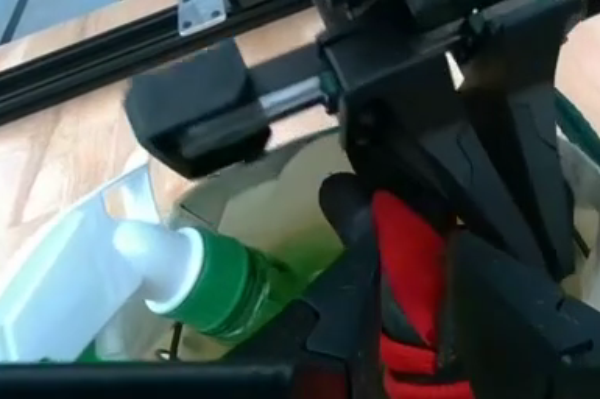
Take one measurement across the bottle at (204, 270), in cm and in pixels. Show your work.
Actual span: about 2.8 cm
Edges: (182, 321), (220, 234)
Span in pixels = sqrt((220 - 182)^2 + (321 - 234)^2) = 95 px
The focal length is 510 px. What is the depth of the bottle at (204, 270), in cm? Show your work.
Distance from the camera = focal length * actual span / span in pixels = 510 * 2.8 / 95 = 15.0 cm
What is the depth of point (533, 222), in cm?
15.0
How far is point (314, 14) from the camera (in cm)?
50.8
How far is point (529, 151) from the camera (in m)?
0.146
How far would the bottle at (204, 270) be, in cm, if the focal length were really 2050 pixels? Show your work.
Distance from the camera = focal length * actual span / span in pixels = 2050 * 2.8 / 95 = 60.4 cm
